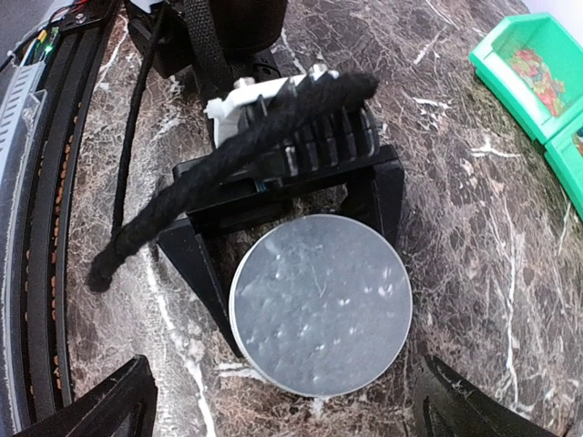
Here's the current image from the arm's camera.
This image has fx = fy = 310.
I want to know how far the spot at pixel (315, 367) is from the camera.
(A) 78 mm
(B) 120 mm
(B) 120 mm
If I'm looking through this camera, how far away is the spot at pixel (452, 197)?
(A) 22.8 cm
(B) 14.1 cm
(A) 22.8 cm
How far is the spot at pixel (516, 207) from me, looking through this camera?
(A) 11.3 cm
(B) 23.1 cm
(B) 23.1 cm
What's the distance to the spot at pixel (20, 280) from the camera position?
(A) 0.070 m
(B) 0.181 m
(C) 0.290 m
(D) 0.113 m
(B) 0.181 m
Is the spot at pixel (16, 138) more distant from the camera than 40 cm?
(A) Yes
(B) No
(B) No
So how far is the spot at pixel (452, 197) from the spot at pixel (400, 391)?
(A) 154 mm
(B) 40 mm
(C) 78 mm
(A) 154 mm
